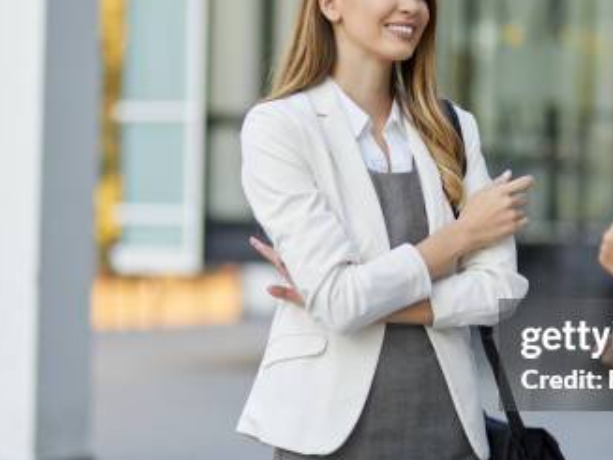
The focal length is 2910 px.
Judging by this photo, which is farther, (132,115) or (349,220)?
(132,115)

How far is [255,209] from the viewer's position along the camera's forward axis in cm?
519

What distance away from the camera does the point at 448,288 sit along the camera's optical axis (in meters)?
5.08

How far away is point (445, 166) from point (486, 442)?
0.54 m

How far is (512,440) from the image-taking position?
509 cm

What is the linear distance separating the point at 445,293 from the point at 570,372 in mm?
747

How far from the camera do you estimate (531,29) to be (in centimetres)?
3387

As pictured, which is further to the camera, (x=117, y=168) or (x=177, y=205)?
(x=117, y=168)

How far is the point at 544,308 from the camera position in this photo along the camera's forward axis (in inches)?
186

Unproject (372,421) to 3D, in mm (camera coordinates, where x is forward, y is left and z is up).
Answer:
(5098, -115, -336)

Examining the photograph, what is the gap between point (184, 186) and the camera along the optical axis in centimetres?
2747

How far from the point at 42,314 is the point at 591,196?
17726mm

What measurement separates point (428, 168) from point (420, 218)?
12cm

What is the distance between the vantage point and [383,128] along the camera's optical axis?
5453 millimetres

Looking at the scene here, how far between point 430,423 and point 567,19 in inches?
1145

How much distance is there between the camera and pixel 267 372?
5181 millimetres

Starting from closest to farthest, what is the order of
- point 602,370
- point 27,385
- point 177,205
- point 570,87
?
point 602,370 < point 27,385 < point 177,205 < point 570,87

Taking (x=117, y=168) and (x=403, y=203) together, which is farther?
(x=117, y=168)

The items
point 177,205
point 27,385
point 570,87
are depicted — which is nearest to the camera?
point 27,385

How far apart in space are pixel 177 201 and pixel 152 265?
2.16 ft

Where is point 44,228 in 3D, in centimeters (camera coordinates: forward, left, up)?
(1323, 119, 1)

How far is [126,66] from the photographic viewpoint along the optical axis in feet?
90.9

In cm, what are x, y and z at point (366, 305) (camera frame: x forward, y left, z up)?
(493, -10, -13)
